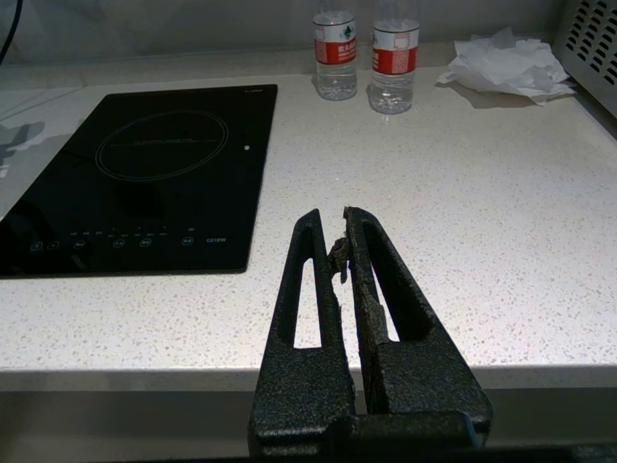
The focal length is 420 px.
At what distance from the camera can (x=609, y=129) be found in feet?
1.796

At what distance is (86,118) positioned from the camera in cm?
66.5

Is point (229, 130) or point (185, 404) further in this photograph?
point (229, 130)

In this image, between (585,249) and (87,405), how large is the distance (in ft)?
1.695

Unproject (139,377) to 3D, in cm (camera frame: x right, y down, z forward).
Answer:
(-14.3, 12.4, 34.9)

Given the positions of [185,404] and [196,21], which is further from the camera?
[196,21]

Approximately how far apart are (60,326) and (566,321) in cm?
44.7

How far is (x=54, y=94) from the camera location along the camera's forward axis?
0.741 m

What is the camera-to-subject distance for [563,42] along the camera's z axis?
2.070 ft

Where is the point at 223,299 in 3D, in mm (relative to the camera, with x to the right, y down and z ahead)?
(-79, 64, 386)

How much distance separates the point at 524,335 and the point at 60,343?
0.400 meters

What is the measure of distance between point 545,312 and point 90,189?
1.711 ft

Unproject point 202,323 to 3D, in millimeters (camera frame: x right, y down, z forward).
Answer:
(-94, 82, 369)

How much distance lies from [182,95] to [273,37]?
0.189 metres

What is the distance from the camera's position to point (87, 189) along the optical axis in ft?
1.707

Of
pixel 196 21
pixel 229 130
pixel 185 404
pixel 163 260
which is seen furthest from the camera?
pixel 196 21

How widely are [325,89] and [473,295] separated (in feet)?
1.375

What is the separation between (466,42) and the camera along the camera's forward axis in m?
0.683

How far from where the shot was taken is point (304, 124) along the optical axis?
611mm

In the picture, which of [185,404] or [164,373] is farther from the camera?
[185,404]

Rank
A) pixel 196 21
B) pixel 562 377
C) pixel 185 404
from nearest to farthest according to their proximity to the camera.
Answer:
pixel 562 377, pixel 185 404, pixel 196 21

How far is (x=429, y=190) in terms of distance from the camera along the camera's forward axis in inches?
18.94

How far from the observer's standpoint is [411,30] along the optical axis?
1.783ft
